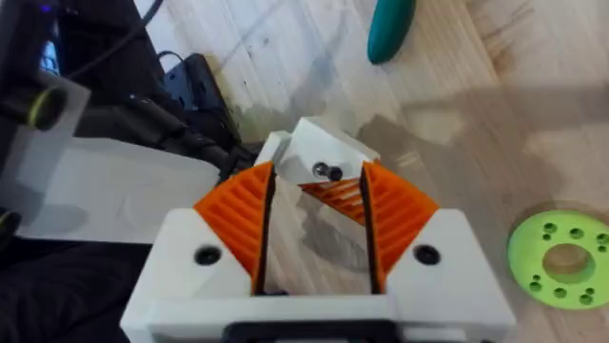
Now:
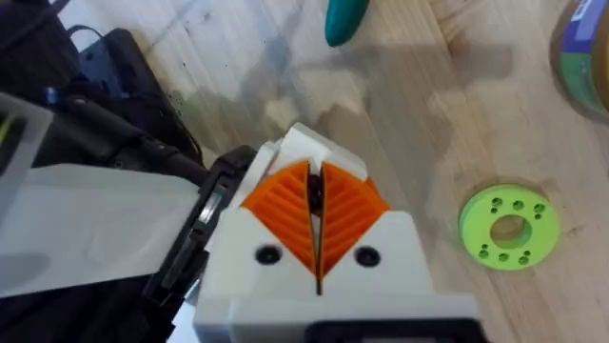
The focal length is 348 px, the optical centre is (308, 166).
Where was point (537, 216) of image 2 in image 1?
[600, 248]
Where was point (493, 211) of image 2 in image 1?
[545, 237]
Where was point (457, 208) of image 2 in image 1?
[505, 233]
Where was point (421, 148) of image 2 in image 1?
[464, 165]
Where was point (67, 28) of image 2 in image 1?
[157, 52]
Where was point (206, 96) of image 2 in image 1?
[261, 110]
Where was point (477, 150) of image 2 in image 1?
[527, 170]
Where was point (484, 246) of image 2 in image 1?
[536, 277]
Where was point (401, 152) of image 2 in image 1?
[443, 170]
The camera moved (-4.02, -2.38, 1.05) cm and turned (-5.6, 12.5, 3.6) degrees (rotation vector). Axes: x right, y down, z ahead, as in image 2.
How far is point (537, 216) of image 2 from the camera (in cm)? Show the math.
Same point in image 1: (600, 248)
Lens distortion: small
With the camera's turn undone = (600, 248) rotated by (5.6, -12.5, -3.6) degrees = (489, 191)
Parallax in x = 489 − 537 = -48 px
Pixels from centre = 489 − 308 = 181 px
Depth = (focal length × move right − pixels from centre × move ahead) ÷ parallax = (348 × (-4.02) − 181 × 1.05) ÷ (-48) = (-1398.96 − 190.05) ÷ (-48) = -1589.01 ÷ (-48) = 33.1 cm
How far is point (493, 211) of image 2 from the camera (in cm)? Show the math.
Same point in image 1: (545, 237)
Lens distortion: small
With the camera's turn undone = (545, 237) rotated by (5.6, -12.5, -3.6) degrees = (447, 185)
Parallax in x = 447 − 493 = -46 px
Pixels from centre = 447 − 308 = 139 px
Depth = (focal length × move right − pixels from centre × move ahead) ÷ parallax = (348 × (-4.02) − 139 × 1.05) ÷ (-46) = (-1398.96 − 145.95) ÷ (-46) = -1544.91 ÷ (-46) = 33.6 cm
